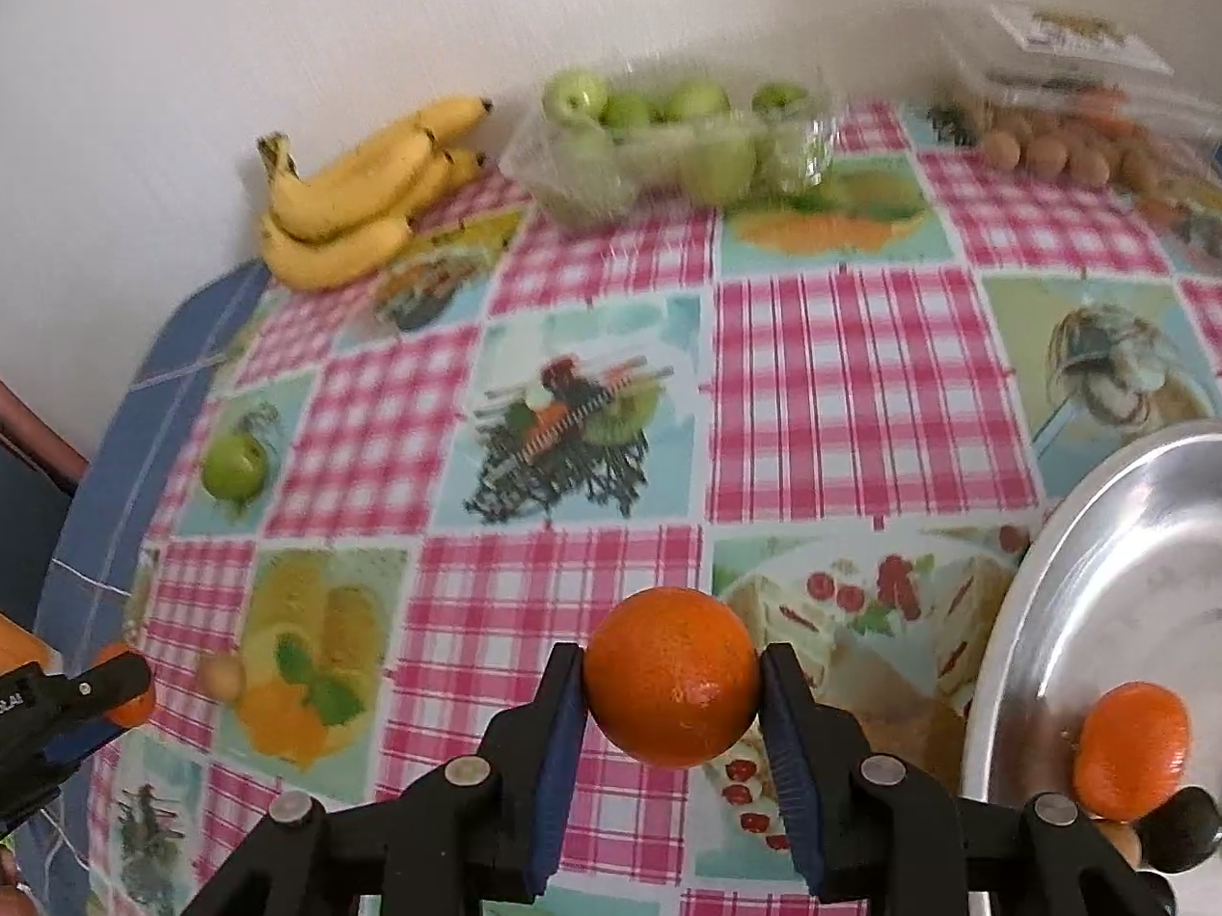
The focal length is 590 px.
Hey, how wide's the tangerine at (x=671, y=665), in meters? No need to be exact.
0.03 m
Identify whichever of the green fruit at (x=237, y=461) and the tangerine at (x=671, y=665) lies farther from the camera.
the green fruit
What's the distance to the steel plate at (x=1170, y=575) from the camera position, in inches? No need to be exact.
6 in
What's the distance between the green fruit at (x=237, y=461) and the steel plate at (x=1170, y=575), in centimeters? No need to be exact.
44 cm
